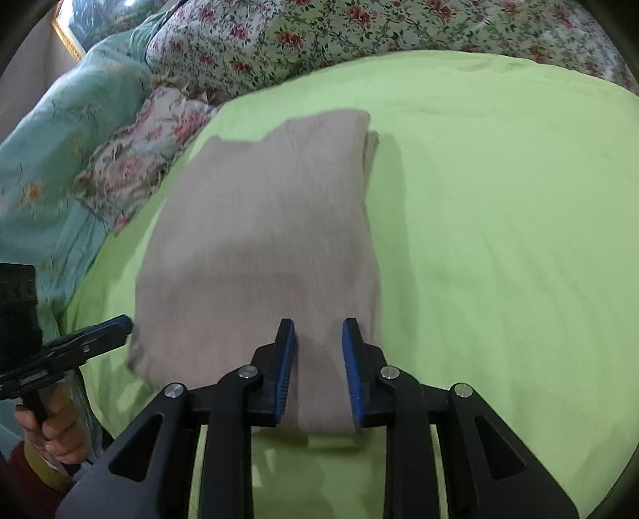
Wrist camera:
(1) Tell me the distance from the camera to the surface at (x=273, y=395).
Solution: Around 0.071 meters
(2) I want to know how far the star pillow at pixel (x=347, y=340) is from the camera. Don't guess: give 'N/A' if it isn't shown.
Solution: N/A
(3) At which pixel can you see a floral pillow, and how far away, in m? Don't guess: give 'N/A' if it isn't shown.
Solution: (x=135, y=168), 0.449 meters
(4) The surface at (x=461, y=348) is it farther from camera than the surface at (x=421, y=82)? (yes/no)
Solution: No
